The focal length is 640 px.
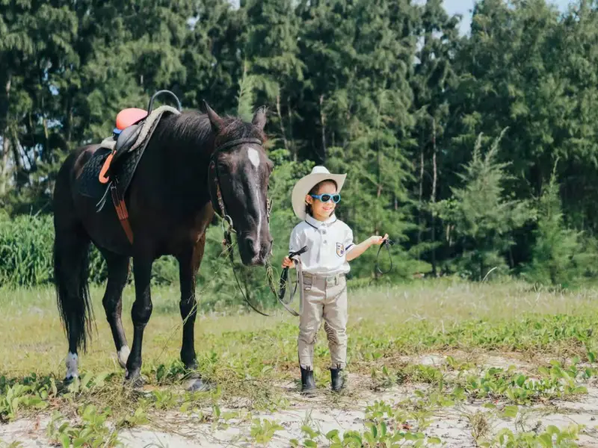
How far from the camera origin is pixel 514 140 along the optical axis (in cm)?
2402

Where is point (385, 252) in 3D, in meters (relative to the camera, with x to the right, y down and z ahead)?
(2.48, 0.81, 18.30)

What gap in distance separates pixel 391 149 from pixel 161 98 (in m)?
9.19

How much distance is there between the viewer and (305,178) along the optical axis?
475cm

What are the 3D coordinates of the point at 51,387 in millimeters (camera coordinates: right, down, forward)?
(-1942, 1280, 5019)

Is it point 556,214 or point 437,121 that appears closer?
point 556,214

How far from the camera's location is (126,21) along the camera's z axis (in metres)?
26.6

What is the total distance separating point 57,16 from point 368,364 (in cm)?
2278

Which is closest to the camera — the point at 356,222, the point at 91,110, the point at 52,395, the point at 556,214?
the point at 52,395

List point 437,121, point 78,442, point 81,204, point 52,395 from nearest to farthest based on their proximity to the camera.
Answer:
1. point 78,442
2. point 52,395
3. point 81,204
4. point 437,121

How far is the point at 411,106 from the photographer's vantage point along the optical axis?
29706 millimetres

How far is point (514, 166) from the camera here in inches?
923

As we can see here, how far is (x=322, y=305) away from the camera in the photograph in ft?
15.9

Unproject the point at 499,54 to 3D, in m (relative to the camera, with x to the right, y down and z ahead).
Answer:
(8.10, -6.86, 25.63)

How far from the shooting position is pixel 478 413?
4170mm

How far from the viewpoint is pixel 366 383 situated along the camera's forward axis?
5298mm

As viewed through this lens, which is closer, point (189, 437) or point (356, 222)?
point (189, 437)

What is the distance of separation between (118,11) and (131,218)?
24.4 m

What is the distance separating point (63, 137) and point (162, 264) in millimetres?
14471

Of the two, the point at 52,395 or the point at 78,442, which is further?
the point at 52,395

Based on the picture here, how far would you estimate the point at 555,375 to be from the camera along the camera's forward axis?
4.98m

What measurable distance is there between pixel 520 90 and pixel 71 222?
70.1ft

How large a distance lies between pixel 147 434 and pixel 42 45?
77.2 ft
